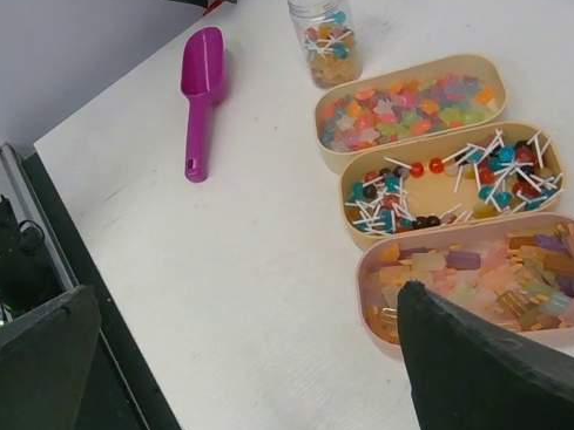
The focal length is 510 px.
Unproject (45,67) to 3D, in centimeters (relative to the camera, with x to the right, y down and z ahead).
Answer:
(-36.9, -22.5, 75.1)

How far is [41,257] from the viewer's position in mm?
613

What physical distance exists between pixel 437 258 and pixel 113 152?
0.456 meters

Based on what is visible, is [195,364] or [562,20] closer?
[195,364]

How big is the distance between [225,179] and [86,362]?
477 mm

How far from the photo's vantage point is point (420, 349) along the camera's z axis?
0.131 metres

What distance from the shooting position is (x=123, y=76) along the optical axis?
0.832 m

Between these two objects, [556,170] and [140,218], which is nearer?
[556,170]

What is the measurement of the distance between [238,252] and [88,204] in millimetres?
240

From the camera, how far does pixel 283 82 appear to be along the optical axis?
0.664 metres

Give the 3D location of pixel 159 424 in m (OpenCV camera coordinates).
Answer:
(-0.122, 0.200, 0.465)

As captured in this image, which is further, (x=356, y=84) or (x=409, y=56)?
(x=409, y=56)

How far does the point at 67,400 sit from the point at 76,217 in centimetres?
57.0

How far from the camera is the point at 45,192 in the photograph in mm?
695

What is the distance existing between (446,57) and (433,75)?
21 millimetres

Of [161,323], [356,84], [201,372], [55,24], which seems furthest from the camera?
[55,24]

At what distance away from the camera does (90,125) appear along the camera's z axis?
73.6 cm

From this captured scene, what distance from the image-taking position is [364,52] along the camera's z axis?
2.142 ft

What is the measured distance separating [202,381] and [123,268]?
0.578 ft

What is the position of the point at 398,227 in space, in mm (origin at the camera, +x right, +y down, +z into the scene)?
(102, 12, 478)

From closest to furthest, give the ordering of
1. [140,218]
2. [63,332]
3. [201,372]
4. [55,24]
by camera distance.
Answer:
[63,332] → [201,372] → [140,218] → [55,24]

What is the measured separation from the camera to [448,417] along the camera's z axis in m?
0.112

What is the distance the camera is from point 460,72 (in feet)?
1.825
